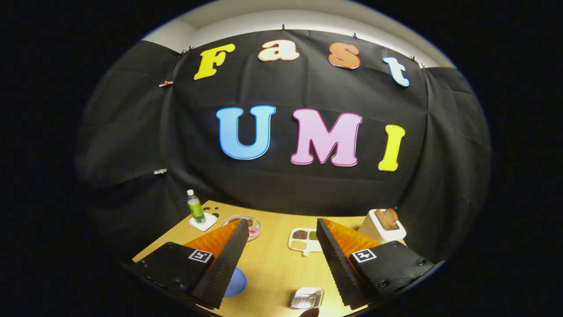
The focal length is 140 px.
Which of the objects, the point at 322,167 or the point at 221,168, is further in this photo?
the point at 221,168

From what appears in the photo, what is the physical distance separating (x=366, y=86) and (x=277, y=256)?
106.2 centimetres

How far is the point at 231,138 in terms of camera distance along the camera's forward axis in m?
0.759

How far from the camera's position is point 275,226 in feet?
2.201

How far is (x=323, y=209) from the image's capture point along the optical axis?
0.814 meters

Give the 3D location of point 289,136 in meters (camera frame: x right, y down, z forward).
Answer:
(0.023, -0.165, 0.727)

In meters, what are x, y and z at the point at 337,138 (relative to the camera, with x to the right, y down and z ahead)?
(0.271, -0.151, 0.702)

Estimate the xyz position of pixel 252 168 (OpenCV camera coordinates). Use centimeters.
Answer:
(-18.4, 2.6, 79.4)

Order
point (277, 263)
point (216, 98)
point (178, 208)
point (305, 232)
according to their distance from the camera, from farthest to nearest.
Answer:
point (178, 208) > point (216, 98) > point (305, 232) > point (277, 263)

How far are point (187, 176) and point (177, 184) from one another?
0.437 ft

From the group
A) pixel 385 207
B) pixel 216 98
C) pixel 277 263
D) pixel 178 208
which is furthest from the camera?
pixel 178 208

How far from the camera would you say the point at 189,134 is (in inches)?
30.88

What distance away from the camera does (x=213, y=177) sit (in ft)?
2.770

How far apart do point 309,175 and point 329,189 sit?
0.145 m

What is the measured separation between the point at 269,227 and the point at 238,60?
1123 mm

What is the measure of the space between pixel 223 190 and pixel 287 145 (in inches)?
20.87

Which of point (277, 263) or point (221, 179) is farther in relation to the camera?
point (221, 179)

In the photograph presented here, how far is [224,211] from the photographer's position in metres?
0.774

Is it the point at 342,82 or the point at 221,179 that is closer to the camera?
the point at 342,82

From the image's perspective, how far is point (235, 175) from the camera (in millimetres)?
820

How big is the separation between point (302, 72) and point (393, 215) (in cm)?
89.6

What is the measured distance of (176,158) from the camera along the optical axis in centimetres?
83.4

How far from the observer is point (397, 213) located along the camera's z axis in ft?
2.583
